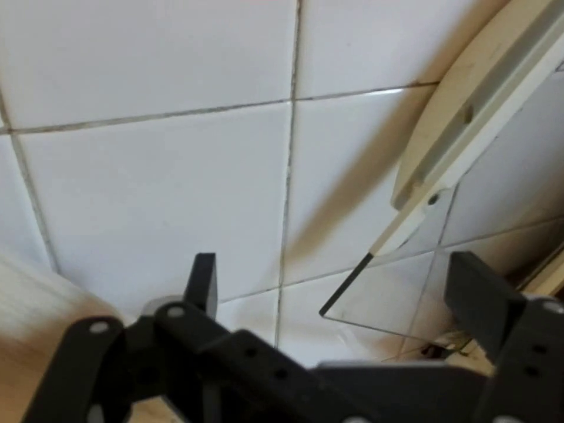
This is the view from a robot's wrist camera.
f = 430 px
<question>Does the oven door @ (385, 294) sit beyond the 200 mm mark from the camera?
[A] No [B] Yes</question>
<answer>[B] Yes</answer>
<question>depth from camera for pixel (369, 117)
[A] 136 mm [B] 207 mm</question>
<answer>[B] 207 mm</answer>
<question>Guess how far pixel (217, 342) is from the lens.
[A] 95 mm [B] 177 mm</question>
<answer>[A] 95 mm</answer>
<question>Find out if pixel (81, 168) is farther than 100 mm from the camera
[A] No [B] Yes</question>
<answer>[B] Yes</answer>
<question>Tell which is farther away: pixel (328, 114) or pixel (19, 292).
[A] pixel (19, 292) [B] pixel (328, 114)</question>
<answer>[B] pixel (328, 114)</answer>
<question>need distance pixel (369, 117) to the oven door @ (385, 294)
[A] 79 mm [B] 47 mm [C] 134 mm [D] 225 mm</question>
<answer>[C] 134 mm</answer>
<question>In terms of depth, which comes first from the camera: pixel (506, 349) or pixel (412, 145)?
[A] pixel (506, 349) [B] pixel (412, 145)</question>
<answer>[A] pixel (506, 349)</answer>
<question>Q: distance between pixel (19, 292) and pixel (506, 349)?
[A] 66 mm [B] 141 mm [C] 304 mm [D] 653 mm</question>
<answer>[B] 141 mm</answer>
